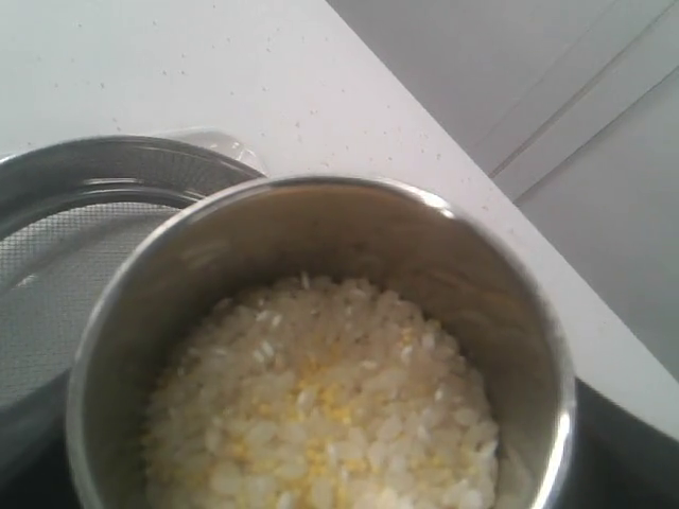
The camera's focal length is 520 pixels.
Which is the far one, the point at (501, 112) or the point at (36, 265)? The point at (501, 112).
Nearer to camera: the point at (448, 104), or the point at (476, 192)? The point at (476, 192).
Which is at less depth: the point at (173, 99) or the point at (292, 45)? The point at (173, 99).
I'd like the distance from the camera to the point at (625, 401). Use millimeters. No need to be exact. 397 mm.
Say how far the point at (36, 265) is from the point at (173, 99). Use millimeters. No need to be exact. 168 mm.
